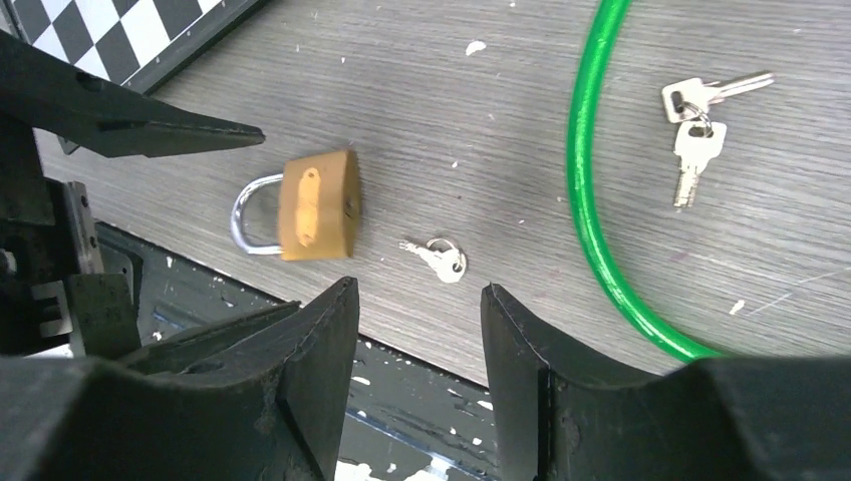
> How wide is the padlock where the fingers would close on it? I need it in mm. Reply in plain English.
The padlock has a width of 62 mm.
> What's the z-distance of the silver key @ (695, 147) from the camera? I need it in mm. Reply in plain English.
The silver key @ (695, 147) is at a depth of 197 mm.
